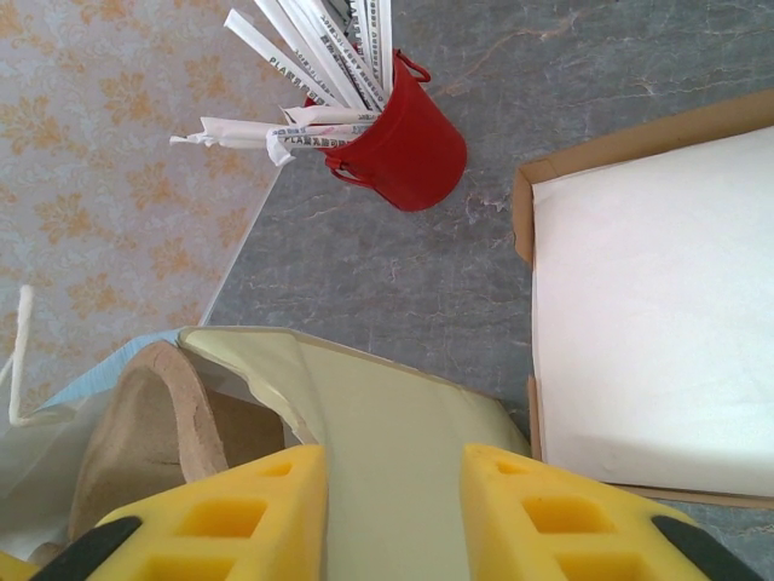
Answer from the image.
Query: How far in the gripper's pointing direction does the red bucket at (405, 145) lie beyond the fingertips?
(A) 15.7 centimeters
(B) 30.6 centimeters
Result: (B) 30.6 centimeters
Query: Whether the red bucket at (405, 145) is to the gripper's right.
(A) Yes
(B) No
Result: (A) Yes
